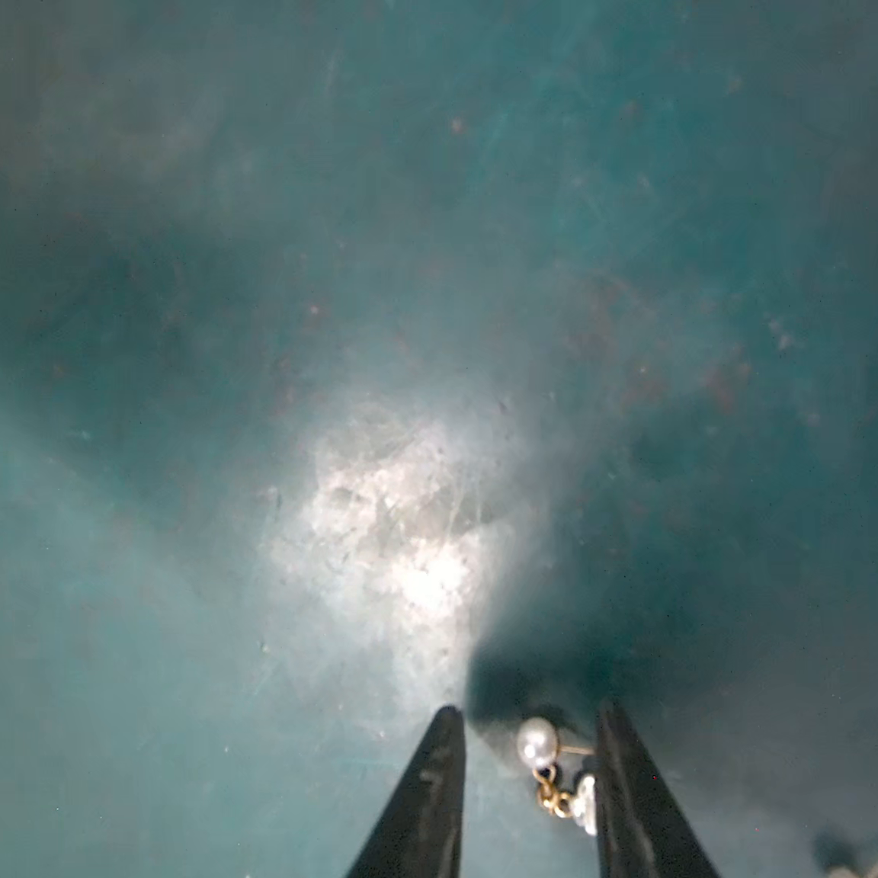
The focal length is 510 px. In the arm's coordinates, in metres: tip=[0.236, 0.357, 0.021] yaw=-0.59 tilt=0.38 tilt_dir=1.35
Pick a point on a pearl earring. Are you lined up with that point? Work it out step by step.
Pearl earring: at (536, 740)
Spot straight below the gripper: (537, 711)
Gap right in the picture: about 0.001 m
Gap up in the picture: about -0.004 m
Picture right, in the arm's axes = (cos(yaw), sin(yaw)) = (cos(-0.59), sin(-0.59)) = (0.831, -0.556)
Picture up, in the arm's axes = (-sin(yaw), cos(yaw)) = (0.556, 0.831)
Move = gap right * picture right + gap up * picture up = 0.001 * (0.831, -0.556) + (-0.004) * (0.556, 0.831) = (-0.001, -0.004) m
Target = tip + move = (0.236, 0.357) + (-0.001, -0.004) = (0.235, 0.353) m
Length of the move = sqrt((-0.001)^2 + (-0.004)^2) = 0.004 m
Lined up (within 0.02 m)? 0.004 < 0.02, so yes
